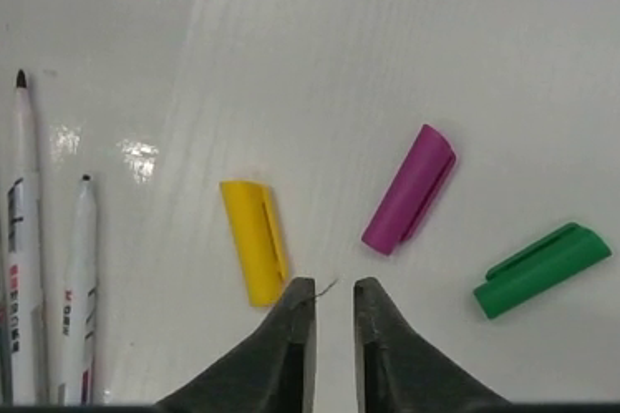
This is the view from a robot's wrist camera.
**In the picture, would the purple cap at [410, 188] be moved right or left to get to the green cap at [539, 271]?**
right

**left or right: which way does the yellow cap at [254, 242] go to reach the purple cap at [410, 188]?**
right

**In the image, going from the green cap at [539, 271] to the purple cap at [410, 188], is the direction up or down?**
up

